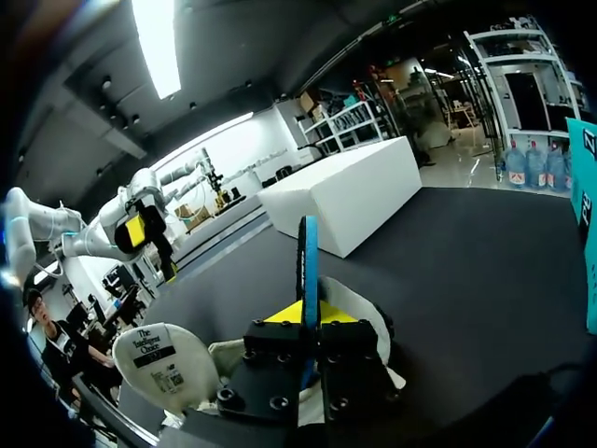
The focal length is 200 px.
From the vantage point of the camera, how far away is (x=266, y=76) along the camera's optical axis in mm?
3703

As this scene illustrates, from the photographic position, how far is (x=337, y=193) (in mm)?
316

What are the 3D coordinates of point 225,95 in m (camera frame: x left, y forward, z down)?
(2.148, 3.683, -3.332)

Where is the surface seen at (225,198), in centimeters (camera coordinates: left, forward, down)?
(170.8, 357.7, -62.2)

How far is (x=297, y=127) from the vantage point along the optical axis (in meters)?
4.576

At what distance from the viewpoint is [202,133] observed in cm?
370.6

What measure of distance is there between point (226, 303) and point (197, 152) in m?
1.360

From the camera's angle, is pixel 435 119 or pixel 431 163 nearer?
pixel 431 163

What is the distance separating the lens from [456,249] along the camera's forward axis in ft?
0.740

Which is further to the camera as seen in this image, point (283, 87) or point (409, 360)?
point (283, 87)

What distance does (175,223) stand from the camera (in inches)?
142.88

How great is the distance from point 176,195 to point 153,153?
113.21 inches

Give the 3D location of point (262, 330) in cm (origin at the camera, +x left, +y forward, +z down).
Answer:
(2.2, 7.6, 4.4)

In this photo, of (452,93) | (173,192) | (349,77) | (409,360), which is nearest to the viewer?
(409,360)

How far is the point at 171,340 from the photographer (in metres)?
0.094

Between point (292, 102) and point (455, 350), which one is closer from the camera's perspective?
point (455, 350)

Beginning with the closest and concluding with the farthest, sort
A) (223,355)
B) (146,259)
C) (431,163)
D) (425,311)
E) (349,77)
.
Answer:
(223,355) < (425,311) < (146,259) < (349,77) < (431,163)

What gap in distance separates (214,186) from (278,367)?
65.32 inches

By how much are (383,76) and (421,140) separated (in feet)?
6.779

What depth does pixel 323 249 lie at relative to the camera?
0.401 m

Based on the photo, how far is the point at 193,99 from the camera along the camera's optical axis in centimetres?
305.2

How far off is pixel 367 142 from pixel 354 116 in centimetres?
62.0

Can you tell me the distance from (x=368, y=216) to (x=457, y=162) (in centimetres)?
332.5
